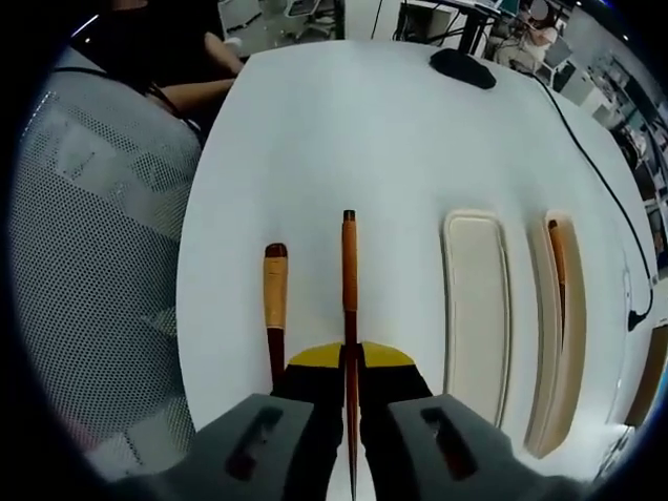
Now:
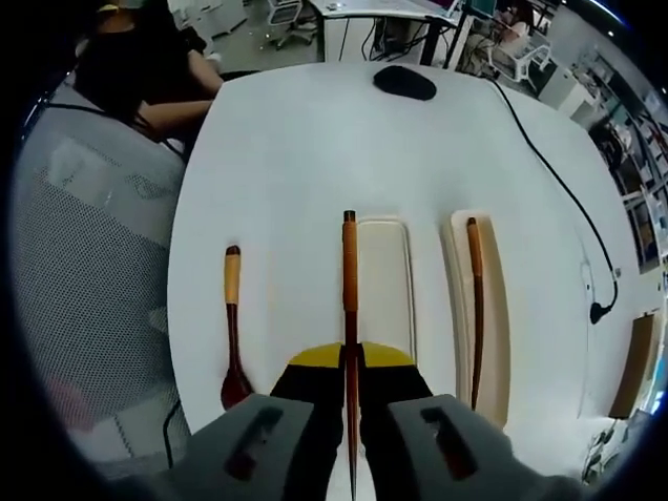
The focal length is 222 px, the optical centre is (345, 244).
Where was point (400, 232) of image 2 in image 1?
[495, 231]
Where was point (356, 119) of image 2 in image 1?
[423, 98]
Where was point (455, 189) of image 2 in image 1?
[532, 186]
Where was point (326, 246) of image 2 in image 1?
[416, 245]
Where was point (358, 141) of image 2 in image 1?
[432, 121]
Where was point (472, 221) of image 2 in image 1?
[553, 223]
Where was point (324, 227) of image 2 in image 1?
[411, 220]
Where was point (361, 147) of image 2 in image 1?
[438, 128]
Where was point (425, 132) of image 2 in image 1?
[495, 122]
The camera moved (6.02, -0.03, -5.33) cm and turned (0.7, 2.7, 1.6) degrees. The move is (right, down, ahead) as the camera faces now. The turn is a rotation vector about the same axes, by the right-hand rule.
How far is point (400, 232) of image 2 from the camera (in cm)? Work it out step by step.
Same point in image 1: (495, 231)
Lens distortion: too large to triangulate
Depth by eye ≈ 20.9 cm
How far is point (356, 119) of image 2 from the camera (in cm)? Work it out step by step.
Same point in image 1: (423, 98)
Lens distortion: too large to triangulate
Depth by eye ≈ 26.0 cm
